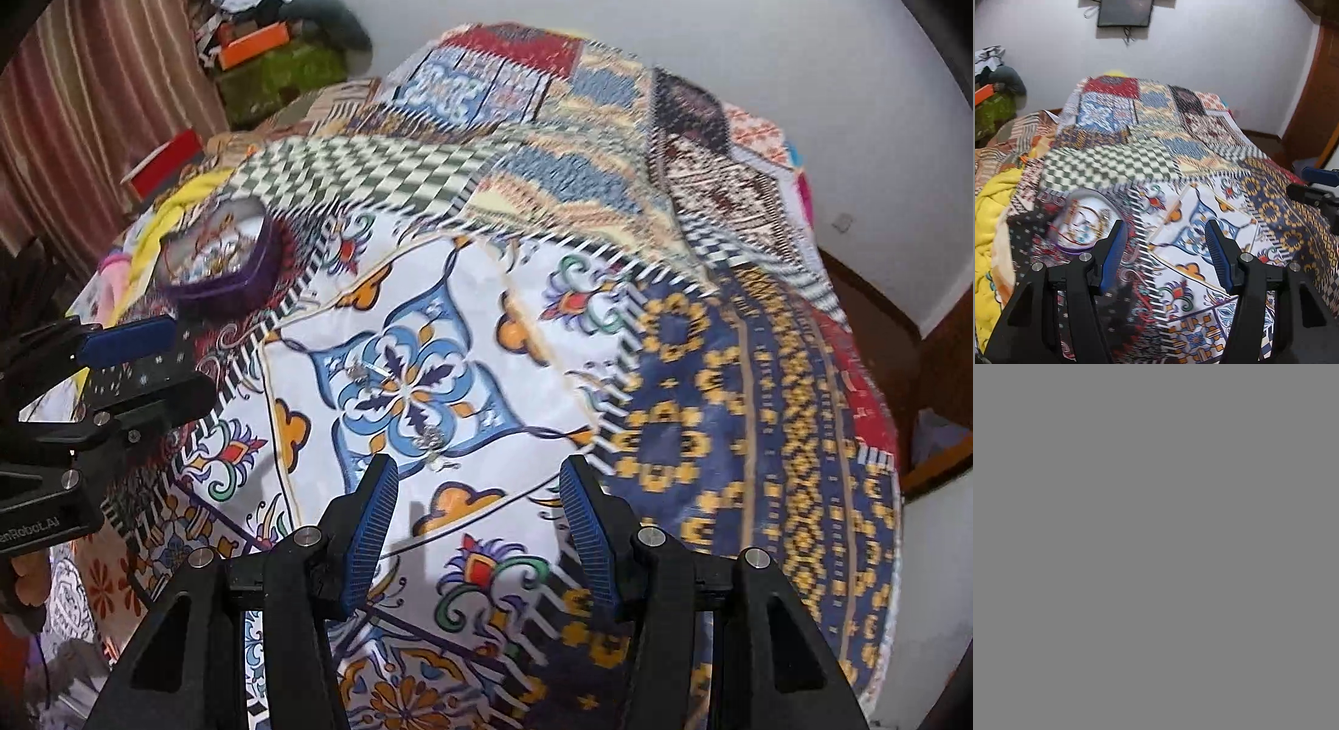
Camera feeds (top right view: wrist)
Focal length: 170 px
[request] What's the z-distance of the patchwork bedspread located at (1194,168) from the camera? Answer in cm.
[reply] ~32.1 cm
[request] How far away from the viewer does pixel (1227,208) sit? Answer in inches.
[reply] ~10.7 in
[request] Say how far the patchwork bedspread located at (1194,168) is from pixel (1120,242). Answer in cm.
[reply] ~24.7 cm
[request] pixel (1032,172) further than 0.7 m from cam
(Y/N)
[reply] N
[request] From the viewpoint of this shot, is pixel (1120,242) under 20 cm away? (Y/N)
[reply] Y
